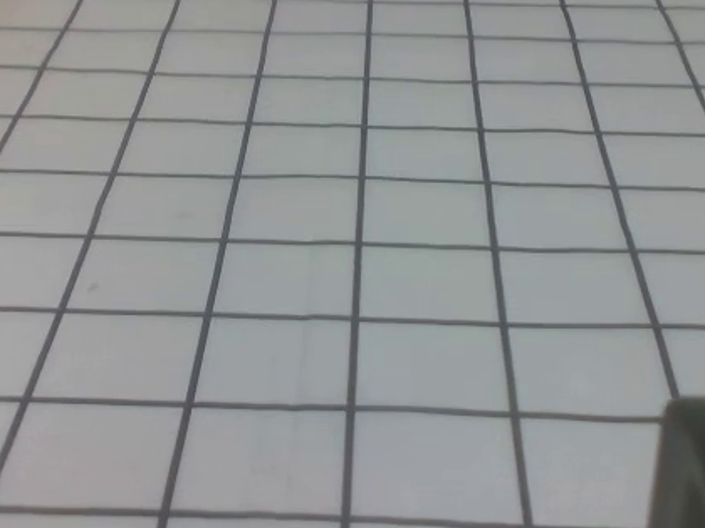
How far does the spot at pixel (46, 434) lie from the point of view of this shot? The distance from the camera to the spot at pixel (46, 434) is 29.1 centimetres.
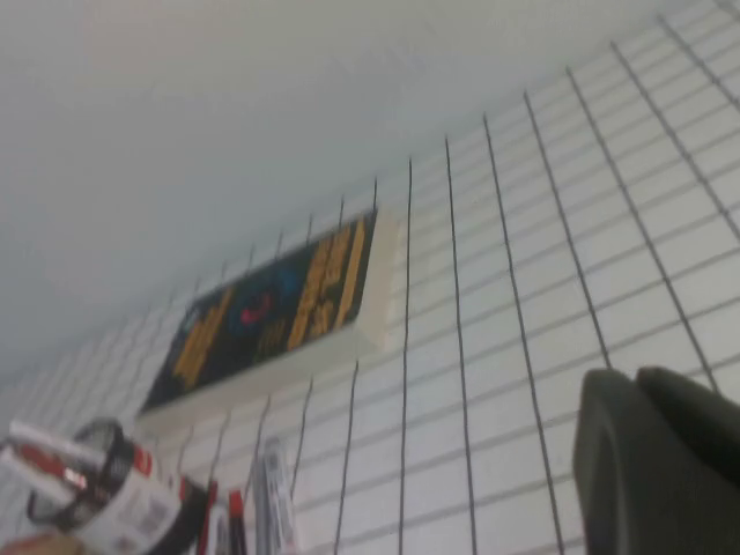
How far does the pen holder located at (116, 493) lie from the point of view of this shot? The distance from the camera to the pen holder located at (116, 493) is 48.2 centimetres.
